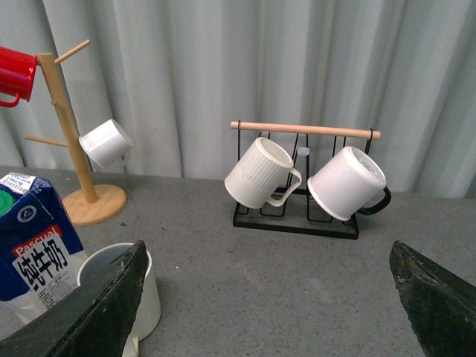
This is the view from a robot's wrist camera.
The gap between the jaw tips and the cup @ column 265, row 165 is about 36 centimetres.
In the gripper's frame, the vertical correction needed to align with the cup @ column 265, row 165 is 14 centimetres down.
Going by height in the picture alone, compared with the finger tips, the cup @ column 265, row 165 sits higher.
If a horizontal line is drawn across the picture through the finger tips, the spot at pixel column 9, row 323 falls below it.
